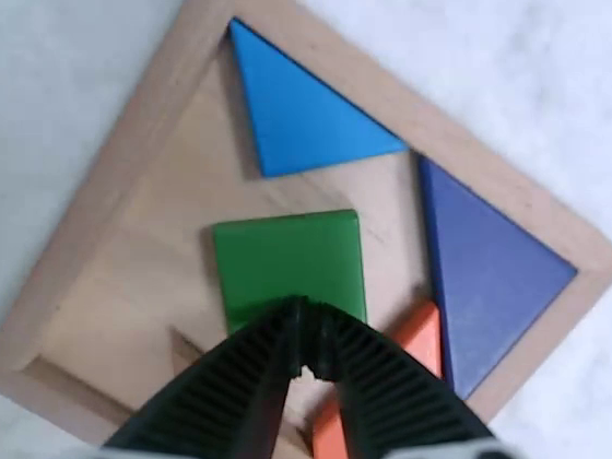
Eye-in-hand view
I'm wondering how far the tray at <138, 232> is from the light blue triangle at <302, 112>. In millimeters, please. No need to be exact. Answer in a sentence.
In the real scene, the light blue triangle at <302, 112> and the tray at <138, 232> are separated by 51 millimeters, point to point.

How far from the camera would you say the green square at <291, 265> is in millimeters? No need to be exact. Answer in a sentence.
The green square at <291, 265> has a depth from the camera of 118 millimeters.

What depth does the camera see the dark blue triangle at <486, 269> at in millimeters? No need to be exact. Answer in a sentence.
The dark blue triangle at <486, 269> sits 115 millimeters from the camera.

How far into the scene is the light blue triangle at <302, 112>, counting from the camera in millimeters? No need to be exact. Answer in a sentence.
The camera's distance to the light blue triangle at <302, 112> comes out to 110 millimeters.

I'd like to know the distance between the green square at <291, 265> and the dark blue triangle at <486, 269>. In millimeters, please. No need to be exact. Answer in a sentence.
The green square at <291, 265> and the dark blue triangle at <486, 269> are 47 millimeters apart.

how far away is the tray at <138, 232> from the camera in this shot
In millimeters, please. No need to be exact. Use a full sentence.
The camera's distance to the tray at <138, 232> comes out to 125 millimeters.

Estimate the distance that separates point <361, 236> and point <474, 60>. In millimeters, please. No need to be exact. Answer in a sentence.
The real-world distance between point <361, 236> and point <474, 60> is approximately 49 millimeters.

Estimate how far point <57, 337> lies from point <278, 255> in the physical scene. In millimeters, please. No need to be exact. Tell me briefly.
Going straight from point <278, 255> to point <57, 337> covers 64 millimeters.

